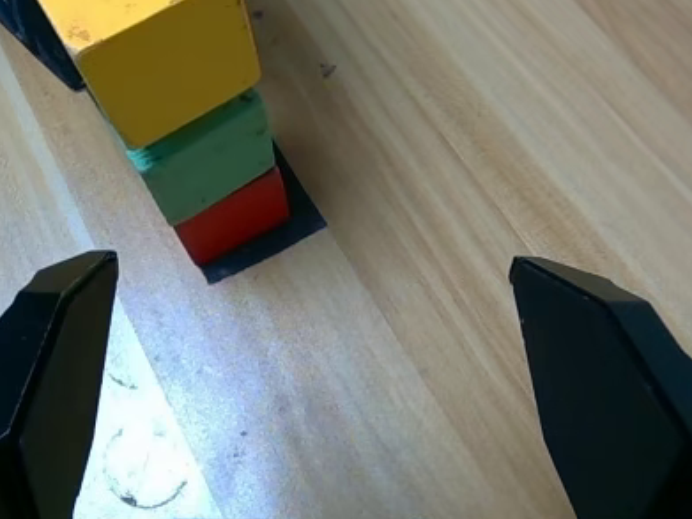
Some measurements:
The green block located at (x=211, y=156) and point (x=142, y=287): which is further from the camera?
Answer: point (x=142, y=287)
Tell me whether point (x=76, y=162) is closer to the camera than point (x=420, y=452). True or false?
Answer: False
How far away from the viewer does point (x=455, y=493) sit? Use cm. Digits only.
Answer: 22.2
